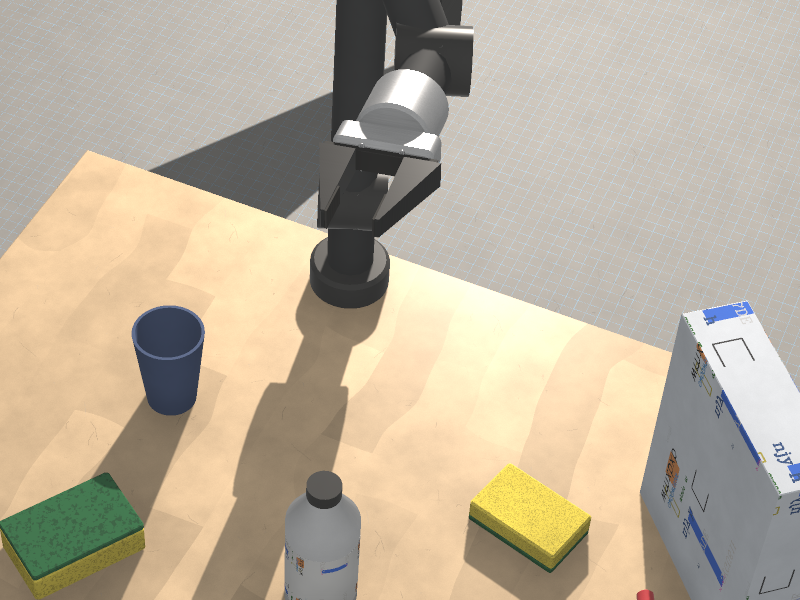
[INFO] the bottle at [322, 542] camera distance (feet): 5.3
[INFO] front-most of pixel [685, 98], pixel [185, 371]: pixel [185, 371]
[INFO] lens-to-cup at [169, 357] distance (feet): 5.9
